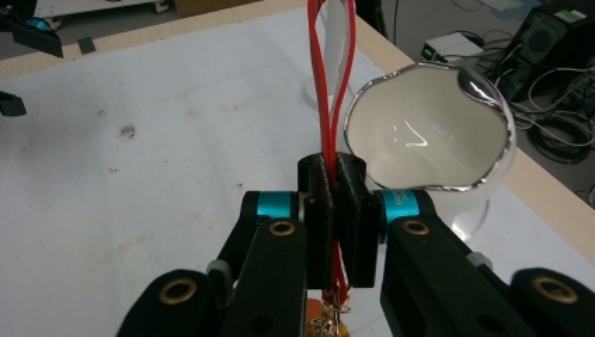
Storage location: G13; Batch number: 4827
Give me the range from the camera to the spot at <497, 100>. No need to be exact.
Answer: 216 mm.
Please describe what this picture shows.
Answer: A black robotic gripper holds a red cord above a white-covered table, beside a white vessel with a wavy silver rim, with cables and electronic equipment on the floor in the background.
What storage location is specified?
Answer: Location G13
Guess how far the spot at <198, 209> is from the lens. No need to be exact.
Answer: Somewhere near 293 mm.
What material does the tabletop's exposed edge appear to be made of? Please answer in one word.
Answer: Wood
Depth estimate for the bowl at <421, 141>, please. No need to be exact.
Answer: The bowl at <421, 141> sits about 299 mm away.
Checking: how far is the spot at <445, 98> from my camera right now? No need to be exact.
Answer: Maybe 266 mm.
